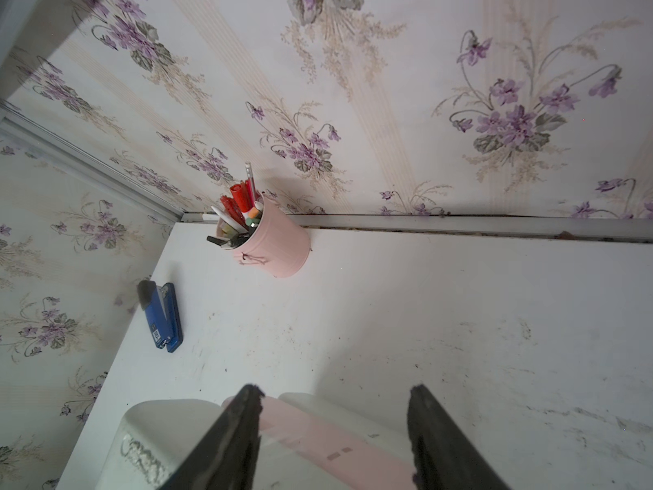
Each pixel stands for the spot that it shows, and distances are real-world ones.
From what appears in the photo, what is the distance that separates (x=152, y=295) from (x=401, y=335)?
0.493m

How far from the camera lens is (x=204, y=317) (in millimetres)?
524

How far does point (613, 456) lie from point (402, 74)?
34.0 cm

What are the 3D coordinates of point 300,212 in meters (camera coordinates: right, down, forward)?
(-0.048, -0.057, 0.522)

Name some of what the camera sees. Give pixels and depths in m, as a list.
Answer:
- blue stapler [163,317]: 0.533 m
- pink pen cup [277,246]: 0.402 m

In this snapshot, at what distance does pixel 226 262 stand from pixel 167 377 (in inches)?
8.74

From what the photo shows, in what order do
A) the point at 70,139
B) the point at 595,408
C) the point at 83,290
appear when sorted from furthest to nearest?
the point at 83,290 → the point at 70,139 → the point at 595,408

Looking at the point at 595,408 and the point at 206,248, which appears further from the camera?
the point at 206,248

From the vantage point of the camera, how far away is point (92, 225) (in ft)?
2.049

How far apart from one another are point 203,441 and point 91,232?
2.458 ft

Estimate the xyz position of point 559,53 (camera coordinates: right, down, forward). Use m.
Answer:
(0.163, -0.125, 0.190)

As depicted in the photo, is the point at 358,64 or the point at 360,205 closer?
the point at 358,64

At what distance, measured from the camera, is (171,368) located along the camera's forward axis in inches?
20.34

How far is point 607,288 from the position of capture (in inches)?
10.22

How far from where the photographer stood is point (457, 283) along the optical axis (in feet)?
1.072

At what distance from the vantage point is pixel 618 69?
0.618 ft

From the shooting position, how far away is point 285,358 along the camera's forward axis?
404mm

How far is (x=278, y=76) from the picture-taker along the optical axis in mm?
277
